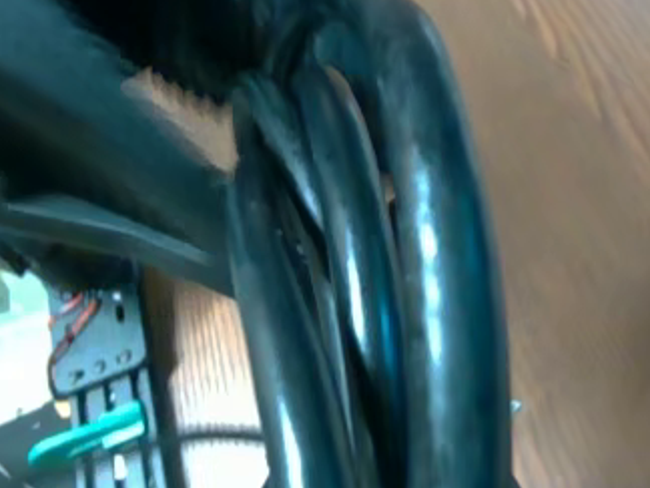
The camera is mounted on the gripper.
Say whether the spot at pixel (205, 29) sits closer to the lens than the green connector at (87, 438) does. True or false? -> true
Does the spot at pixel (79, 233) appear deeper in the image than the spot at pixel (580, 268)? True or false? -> false
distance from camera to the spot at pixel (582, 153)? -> 19.4 in
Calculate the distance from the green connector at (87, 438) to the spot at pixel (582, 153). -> 16.3 in
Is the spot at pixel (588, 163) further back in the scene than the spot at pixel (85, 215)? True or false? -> true
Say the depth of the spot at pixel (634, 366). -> 16.0 in
